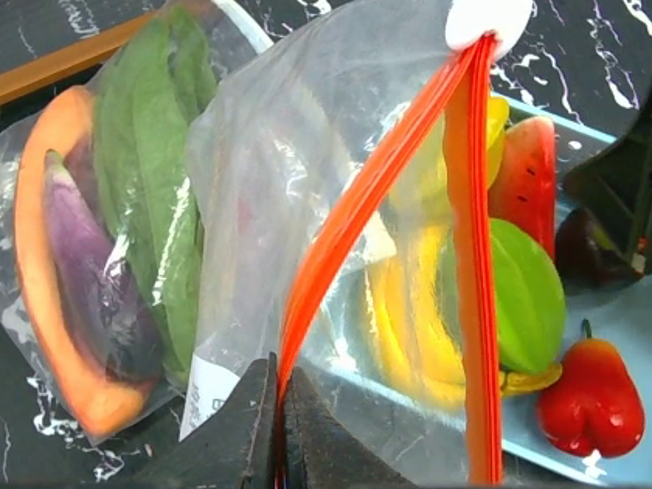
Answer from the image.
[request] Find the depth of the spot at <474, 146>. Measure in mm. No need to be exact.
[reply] 134
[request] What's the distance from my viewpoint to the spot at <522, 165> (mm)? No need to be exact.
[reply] 392
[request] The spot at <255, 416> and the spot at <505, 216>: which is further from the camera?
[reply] spot at <505, 216>
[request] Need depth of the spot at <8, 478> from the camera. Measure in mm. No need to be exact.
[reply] 389
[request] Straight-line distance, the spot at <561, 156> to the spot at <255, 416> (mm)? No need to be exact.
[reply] 368
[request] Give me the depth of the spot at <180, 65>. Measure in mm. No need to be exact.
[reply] 428
